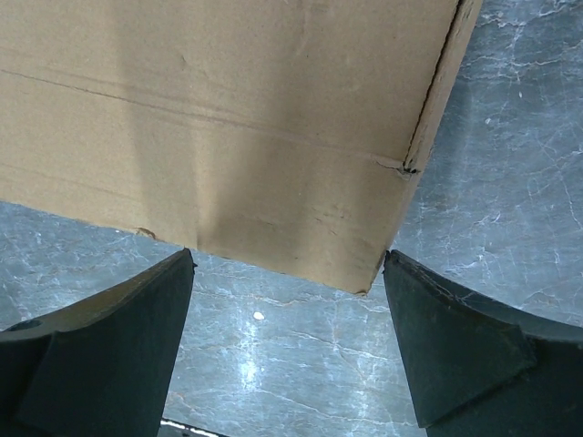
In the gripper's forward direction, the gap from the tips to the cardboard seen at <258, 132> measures 2 centimeters.
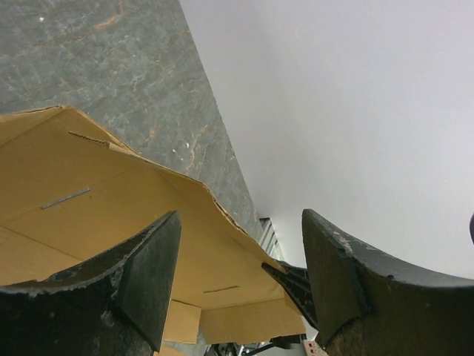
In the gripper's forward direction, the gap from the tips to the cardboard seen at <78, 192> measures 5 centimeters.
